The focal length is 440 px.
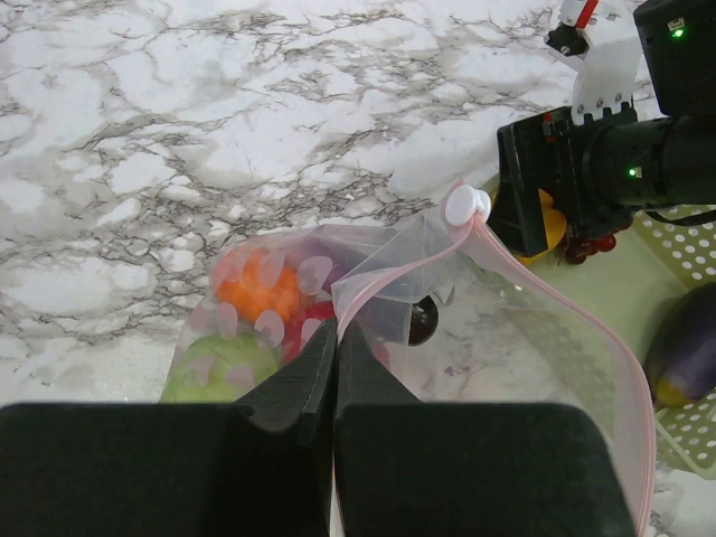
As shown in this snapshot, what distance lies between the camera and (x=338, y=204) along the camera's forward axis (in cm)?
44.2

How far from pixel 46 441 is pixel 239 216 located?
1.329 ft

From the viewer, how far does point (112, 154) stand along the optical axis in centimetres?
41.6

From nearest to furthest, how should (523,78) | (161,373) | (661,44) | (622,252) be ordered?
(661,44) → (161,373) → (622,252) → (523,78)

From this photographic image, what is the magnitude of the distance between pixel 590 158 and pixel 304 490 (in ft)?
1.055

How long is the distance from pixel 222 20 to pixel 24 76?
204mm

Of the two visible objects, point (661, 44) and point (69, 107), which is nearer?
point (661, 44)

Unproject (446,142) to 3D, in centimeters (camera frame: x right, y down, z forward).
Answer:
(9.4, -14.6, 48.6)

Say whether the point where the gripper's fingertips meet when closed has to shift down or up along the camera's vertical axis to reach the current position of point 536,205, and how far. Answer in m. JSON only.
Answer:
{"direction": "up", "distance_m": 0.071}

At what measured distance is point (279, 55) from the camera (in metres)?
0.482

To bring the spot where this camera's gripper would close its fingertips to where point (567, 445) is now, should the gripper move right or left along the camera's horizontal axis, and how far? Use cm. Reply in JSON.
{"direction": "right", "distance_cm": 2.2}

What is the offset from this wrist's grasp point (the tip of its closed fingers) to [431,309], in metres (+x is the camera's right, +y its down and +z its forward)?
(0.054, 0.005, 0.148)

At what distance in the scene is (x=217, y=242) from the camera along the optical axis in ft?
1.342

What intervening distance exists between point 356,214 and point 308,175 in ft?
0.208

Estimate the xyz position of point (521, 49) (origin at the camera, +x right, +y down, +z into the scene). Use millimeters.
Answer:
(202, -282, 547)

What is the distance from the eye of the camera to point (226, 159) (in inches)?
17.12

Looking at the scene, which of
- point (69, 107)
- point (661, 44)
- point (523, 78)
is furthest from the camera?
point (523, 78)

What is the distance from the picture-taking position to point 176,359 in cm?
36.8

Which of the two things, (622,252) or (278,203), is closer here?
(278,203)

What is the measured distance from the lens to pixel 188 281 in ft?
1.292

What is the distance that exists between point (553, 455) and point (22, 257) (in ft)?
1.519

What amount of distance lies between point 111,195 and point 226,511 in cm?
44.1

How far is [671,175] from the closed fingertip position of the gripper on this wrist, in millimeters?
237

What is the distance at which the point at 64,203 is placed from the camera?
39.5cm

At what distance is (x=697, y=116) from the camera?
246 mm

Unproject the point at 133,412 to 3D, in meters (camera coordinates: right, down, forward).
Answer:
(-0.017, 0.011, 0.033)
